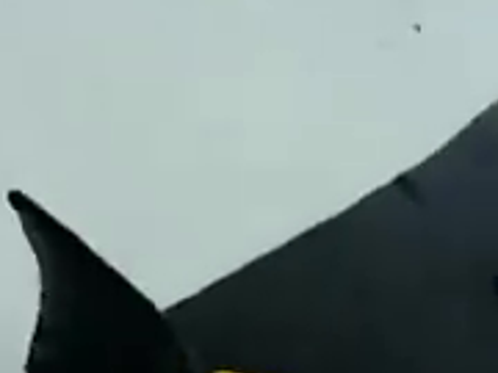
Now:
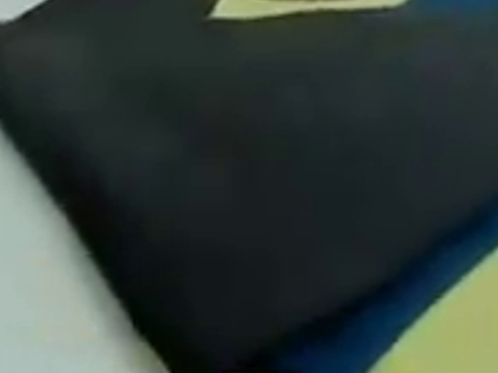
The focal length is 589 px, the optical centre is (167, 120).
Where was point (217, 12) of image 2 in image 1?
out of view
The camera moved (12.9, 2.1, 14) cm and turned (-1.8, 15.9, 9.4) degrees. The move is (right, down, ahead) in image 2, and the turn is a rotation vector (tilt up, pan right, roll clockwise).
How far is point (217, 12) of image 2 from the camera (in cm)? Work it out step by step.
Match in image 1: out of view, so can't triangulate
Depth by eye ≈ 24.4 cm
